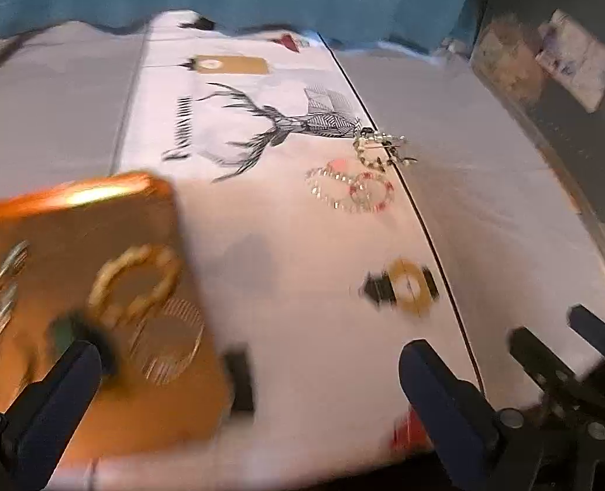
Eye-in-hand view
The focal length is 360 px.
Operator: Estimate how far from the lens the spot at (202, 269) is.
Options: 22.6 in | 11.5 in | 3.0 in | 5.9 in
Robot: 11.5 in
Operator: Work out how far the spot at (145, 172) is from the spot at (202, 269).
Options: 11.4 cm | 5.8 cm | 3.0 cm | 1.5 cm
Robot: 11.4 cm
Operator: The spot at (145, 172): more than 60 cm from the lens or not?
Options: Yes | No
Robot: No
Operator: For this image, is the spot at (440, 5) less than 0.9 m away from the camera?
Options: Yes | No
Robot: Yes
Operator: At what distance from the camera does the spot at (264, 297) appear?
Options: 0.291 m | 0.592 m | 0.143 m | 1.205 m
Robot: 0.291 m
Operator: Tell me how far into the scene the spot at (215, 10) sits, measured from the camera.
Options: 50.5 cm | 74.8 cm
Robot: 50.5 cm
